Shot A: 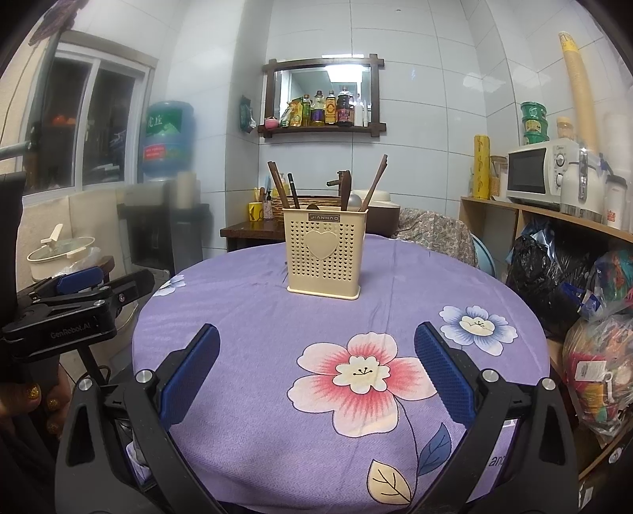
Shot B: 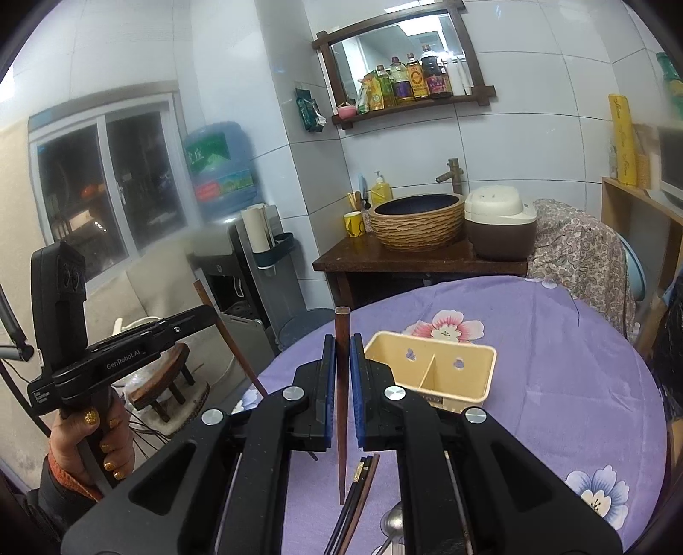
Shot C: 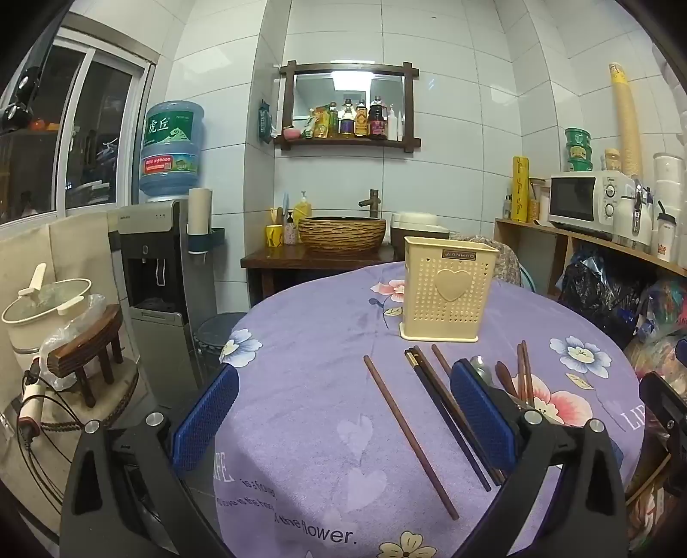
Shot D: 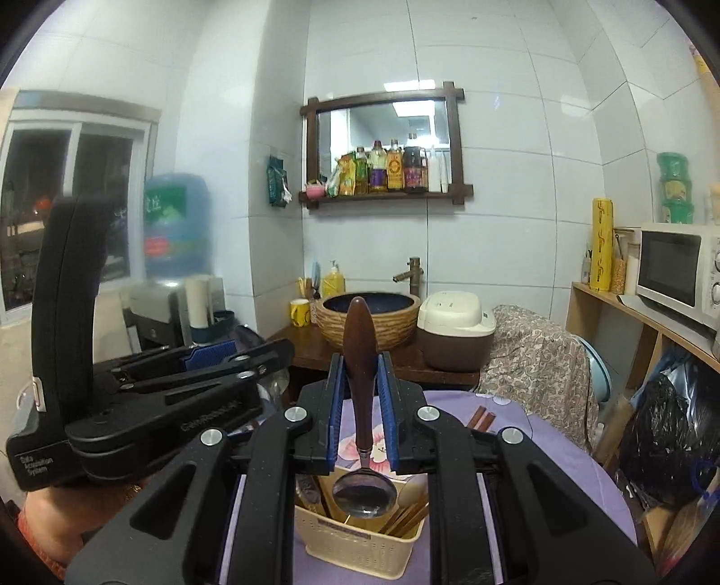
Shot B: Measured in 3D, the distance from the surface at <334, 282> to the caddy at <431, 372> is 89.6 cm.
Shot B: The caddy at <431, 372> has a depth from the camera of 27.6 cm.
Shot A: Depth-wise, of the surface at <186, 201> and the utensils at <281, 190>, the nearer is the utensils at <281, 190>.
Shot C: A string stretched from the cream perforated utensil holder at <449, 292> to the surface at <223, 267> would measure 97.9 cm.
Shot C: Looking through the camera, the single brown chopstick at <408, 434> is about 22.2 cm away.
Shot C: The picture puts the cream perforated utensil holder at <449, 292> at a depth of 36.9 cm.
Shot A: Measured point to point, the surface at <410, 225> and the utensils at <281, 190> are 79.5 cm apart.
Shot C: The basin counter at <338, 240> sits 99.3 cm from the camera.
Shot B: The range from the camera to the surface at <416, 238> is 83.7 cm.
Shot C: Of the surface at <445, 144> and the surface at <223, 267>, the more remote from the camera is the surface at <445, 144>.
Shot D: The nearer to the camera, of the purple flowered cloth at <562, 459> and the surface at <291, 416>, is the surface at <291, 416>.
